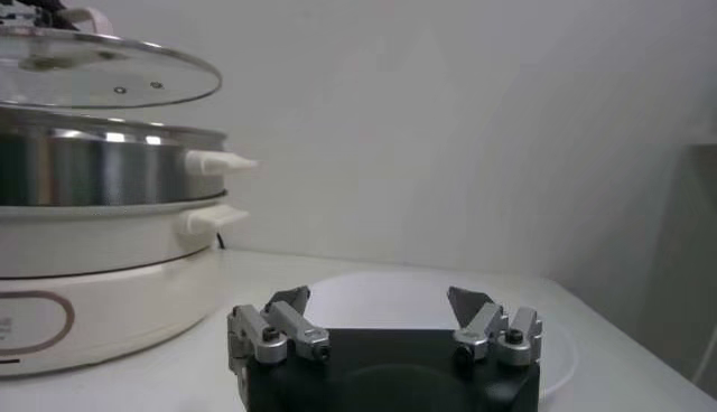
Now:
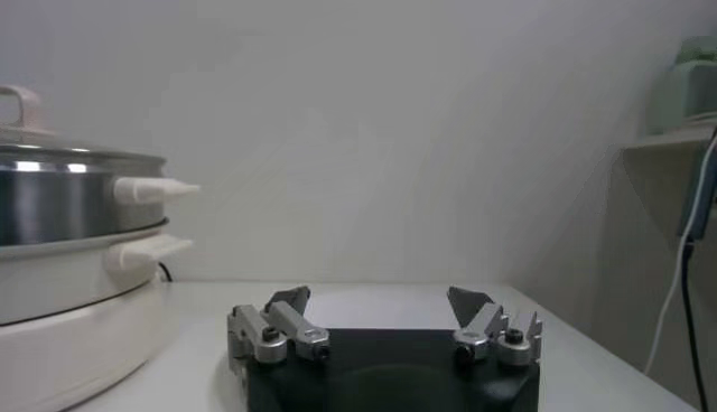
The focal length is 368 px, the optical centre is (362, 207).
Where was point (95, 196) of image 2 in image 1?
[169, 166]
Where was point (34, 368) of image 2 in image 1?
[116, 313]
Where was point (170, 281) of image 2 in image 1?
[223, 248]
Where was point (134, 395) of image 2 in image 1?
[194, 347]
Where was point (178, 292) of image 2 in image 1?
[231, 259]
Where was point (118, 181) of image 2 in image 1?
[188, 154]
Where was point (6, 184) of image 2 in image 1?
[97, 152]
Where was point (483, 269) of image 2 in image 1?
[527, 261]
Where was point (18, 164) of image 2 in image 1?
[107, 135]
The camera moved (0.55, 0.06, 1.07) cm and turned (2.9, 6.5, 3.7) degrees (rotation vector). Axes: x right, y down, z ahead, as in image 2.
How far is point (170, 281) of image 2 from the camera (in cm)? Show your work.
Match in image 1: (223, 248)
Lens distortion: small
Without the rotation = (223, 248) rotated by (-2.9, -6.5, -3.7) degrees = (175, 280)
Disparity in x = 175 − 170 = 5 px, too small to triangulate
Depth by eye ≈ 69.3 cm
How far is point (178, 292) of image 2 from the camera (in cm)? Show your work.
Match in image 1: (231, 259)
Lens distortion: small
Without the rotation = (231, 259) rotated by (-2.9, -6.5, -3.7) degrees = (185, 291)
Disparity in x = 185 − 178 = 7 px, too small to triangulate
Depth by eye ≈ 63.5 cm
